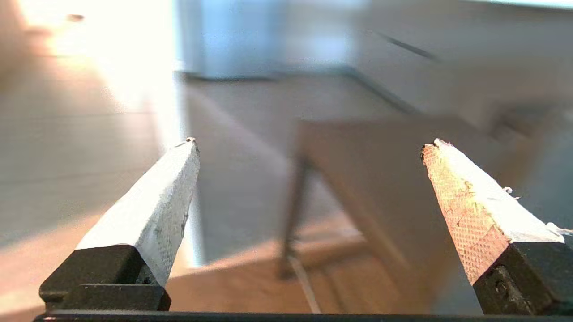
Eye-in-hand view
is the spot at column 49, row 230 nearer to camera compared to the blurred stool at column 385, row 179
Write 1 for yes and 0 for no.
0
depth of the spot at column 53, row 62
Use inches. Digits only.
84.8
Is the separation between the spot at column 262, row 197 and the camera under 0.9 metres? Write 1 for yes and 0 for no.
0
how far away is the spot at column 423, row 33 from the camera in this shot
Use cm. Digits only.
173.8
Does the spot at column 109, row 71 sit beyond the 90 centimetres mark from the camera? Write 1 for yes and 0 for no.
1
